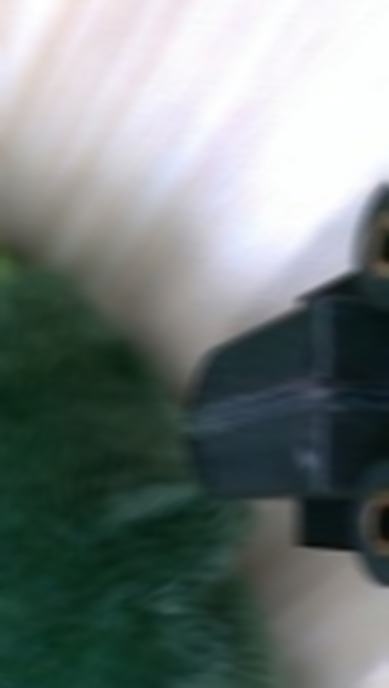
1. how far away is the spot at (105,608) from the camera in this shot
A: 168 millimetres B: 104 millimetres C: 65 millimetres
B
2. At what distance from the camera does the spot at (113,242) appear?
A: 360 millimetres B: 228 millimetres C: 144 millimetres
C
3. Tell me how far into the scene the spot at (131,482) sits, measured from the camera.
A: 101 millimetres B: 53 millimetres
A
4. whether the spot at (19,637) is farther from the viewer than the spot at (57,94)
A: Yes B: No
B
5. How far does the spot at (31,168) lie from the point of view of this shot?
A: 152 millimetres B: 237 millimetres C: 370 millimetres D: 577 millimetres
A
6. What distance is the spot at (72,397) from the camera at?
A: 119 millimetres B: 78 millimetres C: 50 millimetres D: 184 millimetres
A
